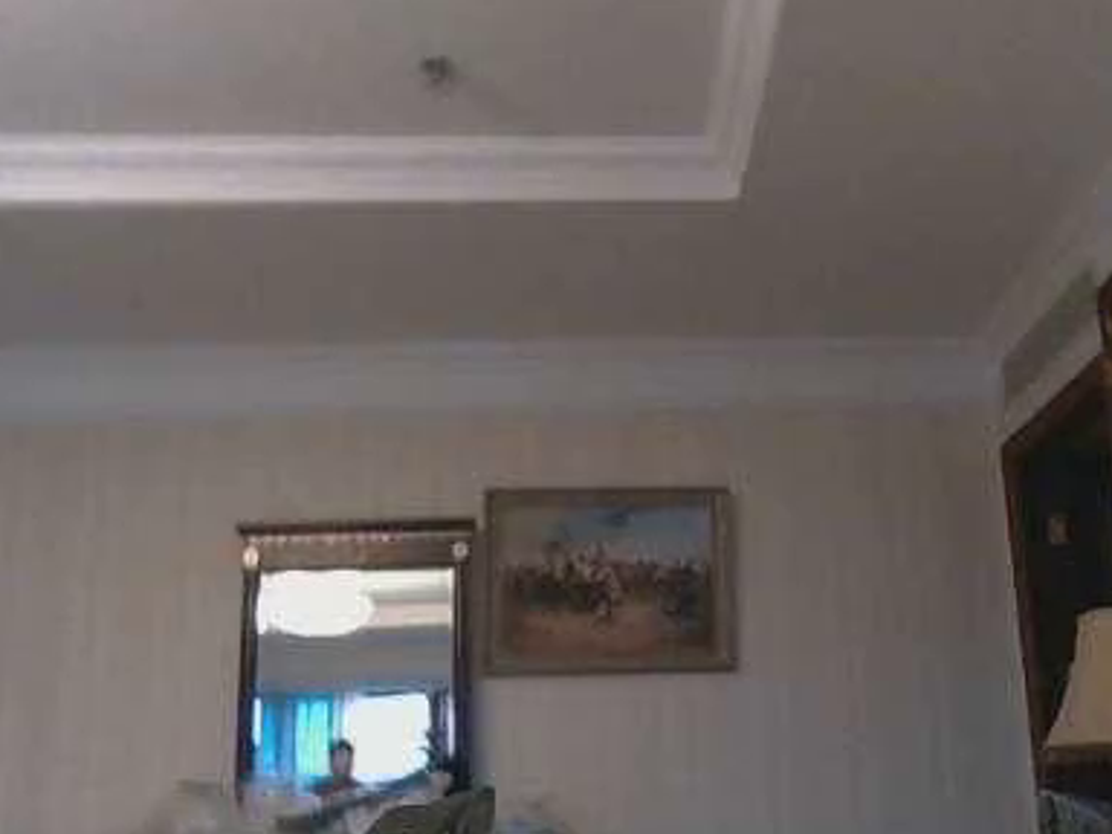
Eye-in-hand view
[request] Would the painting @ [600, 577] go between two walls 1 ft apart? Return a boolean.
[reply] False
